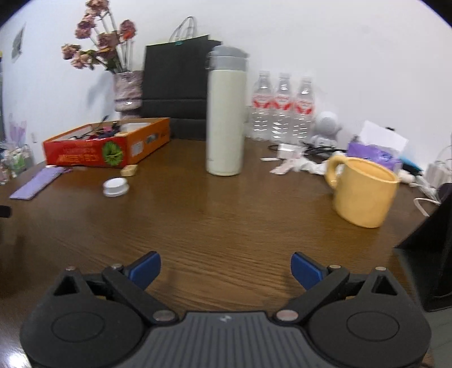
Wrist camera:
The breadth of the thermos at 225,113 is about 7 centimetres.
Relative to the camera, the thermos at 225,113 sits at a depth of 32 centimetres.
